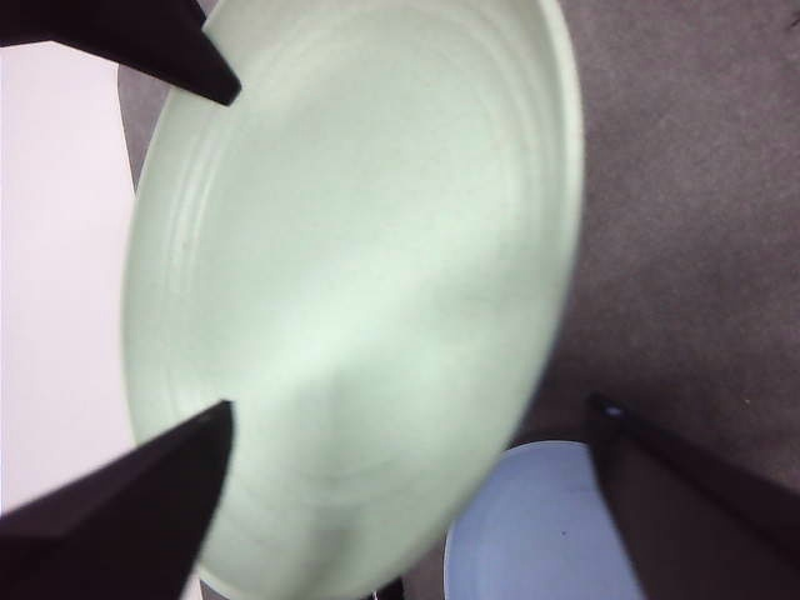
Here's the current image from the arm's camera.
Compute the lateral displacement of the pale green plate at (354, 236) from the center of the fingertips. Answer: 1.7 centimetres left
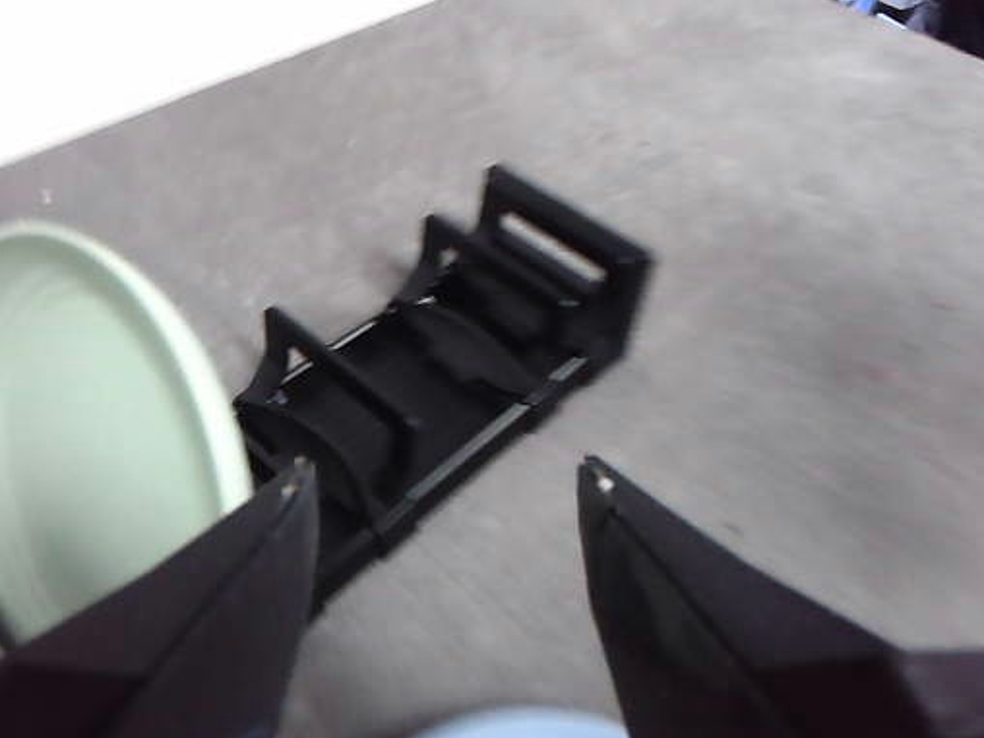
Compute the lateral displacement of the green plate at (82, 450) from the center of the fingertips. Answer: 14.2 centimetres left
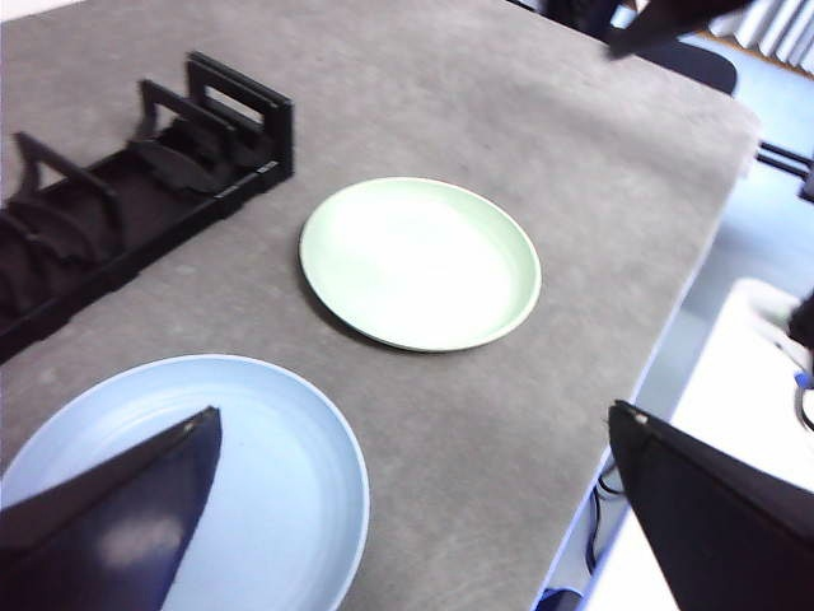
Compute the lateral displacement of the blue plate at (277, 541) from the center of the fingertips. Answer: 8.0 centimetres left
